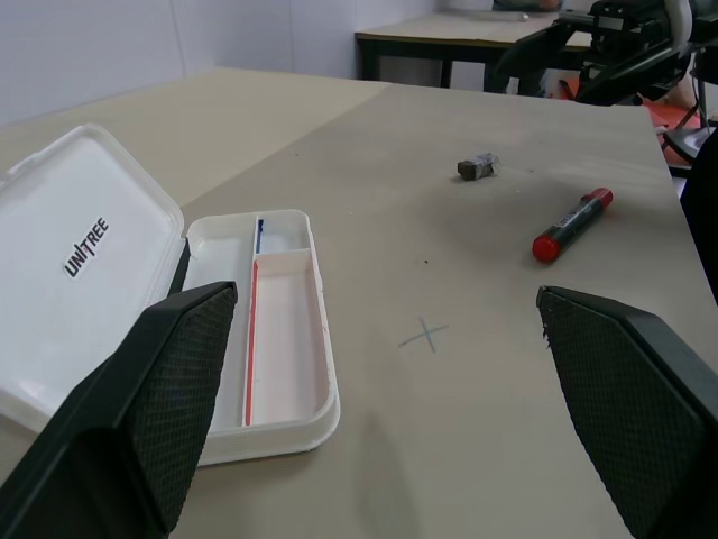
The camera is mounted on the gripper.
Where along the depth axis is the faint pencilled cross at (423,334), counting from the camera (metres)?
~0.239m
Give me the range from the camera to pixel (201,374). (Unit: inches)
~3.2in
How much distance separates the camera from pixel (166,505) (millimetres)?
~66mm
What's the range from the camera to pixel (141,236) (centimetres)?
~26.1cm
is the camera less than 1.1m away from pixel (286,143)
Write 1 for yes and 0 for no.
1
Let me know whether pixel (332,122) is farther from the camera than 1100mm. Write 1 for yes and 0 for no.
0
